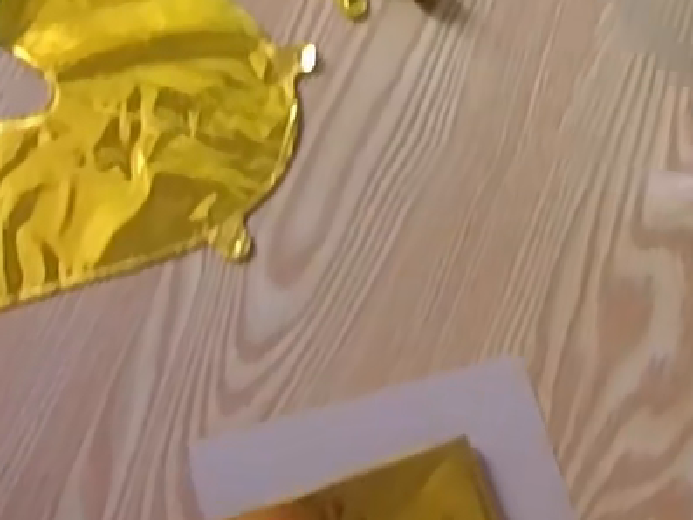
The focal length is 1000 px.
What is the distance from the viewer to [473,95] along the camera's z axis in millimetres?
534

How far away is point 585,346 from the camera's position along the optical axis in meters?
0.492

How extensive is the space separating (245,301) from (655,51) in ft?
0.835

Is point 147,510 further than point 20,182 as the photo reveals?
No

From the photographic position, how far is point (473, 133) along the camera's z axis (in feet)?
1.729

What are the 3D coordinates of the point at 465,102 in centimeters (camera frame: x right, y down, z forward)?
(6.2, -8.2, 53.3)

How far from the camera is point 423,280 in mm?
502

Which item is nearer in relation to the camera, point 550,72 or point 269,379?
point 269,379

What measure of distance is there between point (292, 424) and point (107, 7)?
24.8 centimetres

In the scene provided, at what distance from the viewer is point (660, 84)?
1.753ft

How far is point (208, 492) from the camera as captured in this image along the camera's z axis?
1.527 feet

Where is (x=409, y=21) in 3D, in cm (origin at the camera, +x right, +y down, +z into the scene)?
(3.3, -12.7, 54.3)

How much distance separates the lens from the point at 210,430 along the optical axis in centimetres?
47.6

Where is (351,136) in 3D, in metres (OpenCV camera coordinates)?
(0.003, -0.063, 0.523)

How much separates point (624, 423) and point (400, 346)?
0.114 m

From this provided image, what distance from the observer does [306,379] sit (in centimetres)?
48.5

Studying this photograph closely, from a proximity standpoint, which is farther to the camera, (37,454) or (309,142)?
(309,142)

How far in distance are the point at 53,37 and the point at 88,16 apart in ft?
0.072

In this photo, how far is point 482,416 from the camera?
482mm

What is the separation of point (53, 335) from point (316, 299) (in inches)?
5.18

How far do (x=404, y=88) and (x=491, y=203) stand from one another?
3.05 inches
